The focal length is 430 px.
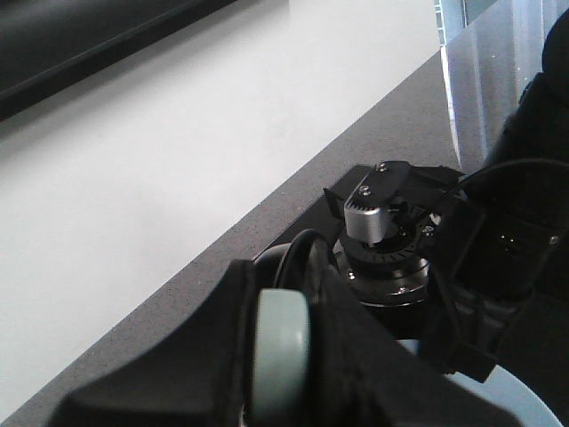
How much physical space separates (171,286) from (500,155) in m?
0.51

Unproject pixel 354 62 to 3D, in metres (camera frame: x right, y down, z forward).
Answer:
(0.132, -0.251, 0.837)

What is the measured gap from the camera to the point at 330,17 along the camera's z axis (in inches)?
30.13

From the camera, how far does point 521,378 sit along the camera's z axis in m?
0.37

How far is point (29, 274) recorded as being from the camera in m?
0.52

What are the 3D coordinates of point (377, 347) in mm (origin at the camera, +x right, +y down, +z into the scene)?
(16, 28, 79)

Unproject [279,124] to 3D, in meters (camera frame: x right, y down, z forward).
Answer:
(-0.010, -0.117, 0.741)

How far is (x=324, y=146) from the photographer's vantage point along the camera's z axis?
2.735 ft

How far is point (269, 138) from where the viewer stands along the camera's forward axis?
73.2cm

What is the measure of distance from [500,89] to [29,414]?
0.89 metres

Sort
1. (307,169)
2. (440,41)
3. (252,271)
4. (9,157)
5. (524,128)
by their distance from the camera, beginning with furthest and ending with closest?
(440,41) → (307,169) → (9,157) → (524,128) → (252,271)

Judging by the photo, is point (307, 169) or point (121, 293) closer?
point (121, 293)

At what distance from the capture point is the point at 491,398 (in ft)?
1.16

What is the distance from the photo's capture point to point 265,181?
0.75 m

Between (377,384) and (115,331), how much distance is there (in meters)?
0.61

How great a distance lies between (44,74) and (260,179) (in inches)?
14.90

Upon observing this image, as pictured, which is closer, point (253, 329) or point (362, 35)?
point (253, 329)

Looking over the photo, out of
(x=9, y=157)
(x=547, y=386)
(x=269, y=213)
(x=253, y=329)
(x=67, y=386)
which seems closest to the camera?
(x=253, y=329)

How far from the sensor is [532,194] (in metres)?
0.23

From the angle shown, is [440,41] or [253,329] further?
[440,41]

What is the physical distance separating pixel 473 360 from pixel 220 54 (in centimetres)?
51.9

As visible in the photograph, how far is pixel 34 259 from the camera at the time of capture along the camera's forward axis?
20.26 inches

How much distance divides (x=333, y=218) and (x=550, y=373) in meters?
0.33
